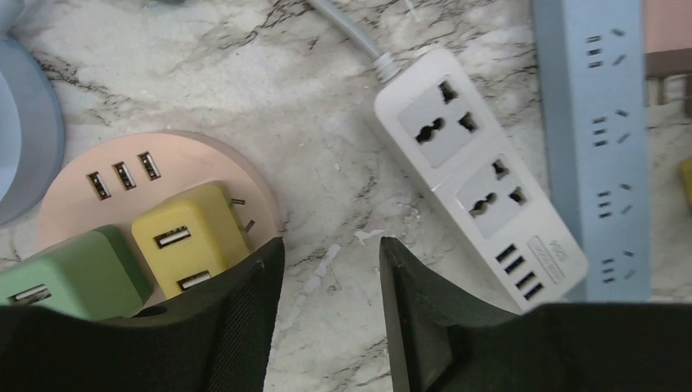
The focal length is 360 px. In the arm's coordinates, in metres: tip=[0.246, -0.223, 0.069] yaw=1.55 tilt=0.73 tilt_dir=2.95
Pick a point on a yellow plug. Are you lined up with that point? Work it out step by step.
Yellow plug: pixel (188, 233)
Going straight down, the gripper lands at: (320, 216)
Error right in the image ~ -0.053 m
Error up in the image ~ 0.011 m (measured in the arm's xy plane; from this camera angle, the point appears below the landing spot)
Image right, in the arm's axes = (cos(yaw), sin(yaw)) = (cos(1.55), sin(1.55)) = (0.021, 1.000)
Image up, in the arm's axes = (-sin(yaw), cos(yaw)) = (-1.000, 0.021)
Move = error right * image right + error up * image up = -0.053 * (0.021, 1.000) + 0.011 * (-1.000, 0.021) = (-0.012, -0.053) m
Goal = tip + move = (0.246, -0.223) + (-0.012, -0.053) = (0.234, -0.276) m
Length of the move = sqrt((-0.012)**2 + (-0.053)**2) = 0.054 m
Lined up (within 0.02 m)? 0.054 >= 0.02, so no
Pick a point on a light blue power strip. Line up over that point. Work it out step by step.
Light blue power strip: pixel (589, 40)
Going straight down, the gripper lands at: (320, 216)
Error right in the image ~ 0.138 m
Error up in the image ~ 0.094 m
Image right, in the arm's axes = (cos(yaw), sin(yaw)) = (cos(1.55), sin(1.55)) = (0.021, 1.000)
Image up, in the arm's axes = (-sin(yaw), cos(yaw)) = (-1.000, 0.021)
Move = error right * image right + error up * image up = 0.138 * (0.021, 1.000) + 0.094 * (-1.000, 0.021) = (-0.091, 0.140) m
Goal = tip + move = (0.246, -0.223) + (-0.091, 0.140) = (0.155, -0.083) m
Length of the move = sqrt((-0.091)**2 + 0.140**2) = 0.167 m
Lined up already (within 0.02 m)? 0.167 >= 0.02, so no
